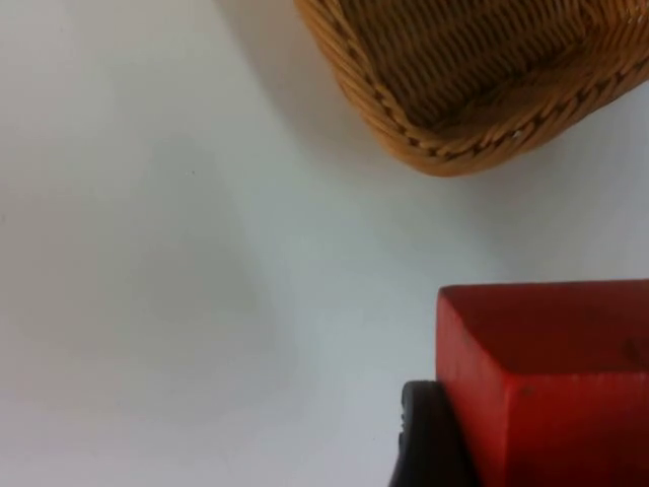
[request] Locate a red cube with one point. Not visible? Then just say 'n/a'.
[reply] (548, 386)
[request] Say the depth of the point at (620, 394). Measure in centimetres.
[reply] 7.6 cm
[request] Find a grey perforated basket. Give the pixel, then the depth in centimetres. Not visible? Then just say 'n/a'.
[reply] n/a
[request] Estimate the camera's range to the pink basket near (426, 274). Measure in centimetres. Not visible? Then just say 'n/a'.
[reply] n/a
[request] distance camera the point at (156, 462)
Measure in centimetres.
[reply] 27.1 cm
